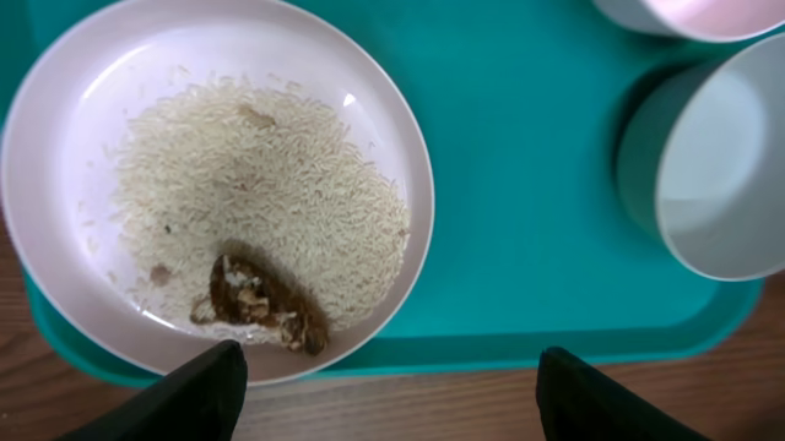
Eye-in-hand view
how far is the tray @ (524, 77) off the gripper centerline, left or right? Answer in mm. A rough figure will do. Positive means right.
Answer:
68
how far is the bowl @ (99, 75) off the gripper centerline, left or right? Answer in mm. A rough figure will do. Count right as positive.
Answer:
-122
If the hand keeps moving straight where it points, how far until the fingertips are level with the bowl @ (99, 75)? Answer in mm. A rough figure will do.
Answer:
103
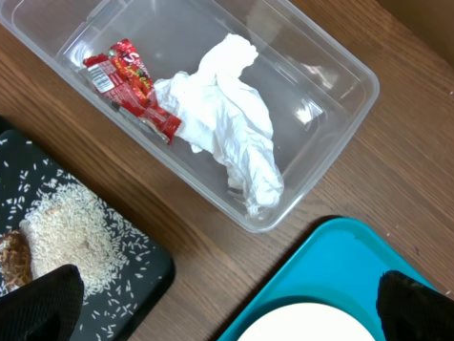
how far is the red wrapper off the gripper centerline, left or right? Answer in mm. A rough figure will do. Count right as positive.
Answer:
-127
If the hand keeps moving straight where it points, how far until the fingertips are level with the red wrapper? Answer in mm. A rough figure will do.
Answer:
290
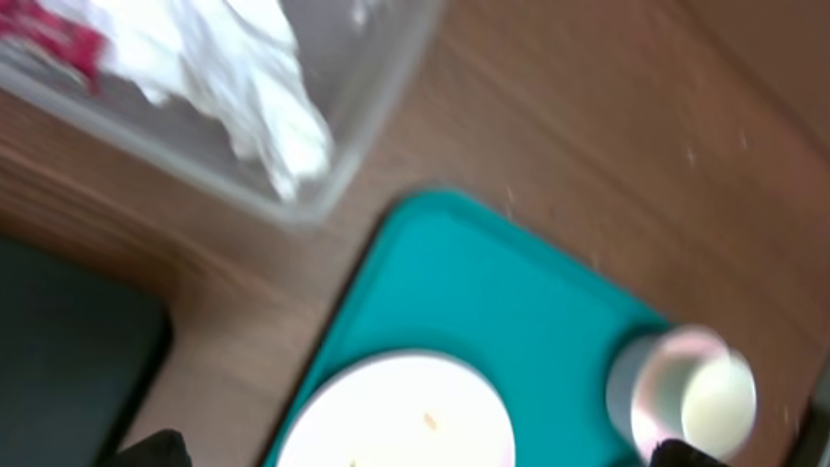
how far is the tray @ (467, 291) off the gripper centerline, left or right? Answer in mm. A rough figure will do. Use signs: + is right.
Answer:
35
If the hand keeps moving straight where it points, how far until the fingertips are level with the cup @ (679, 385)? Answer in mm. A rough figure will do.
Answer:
230
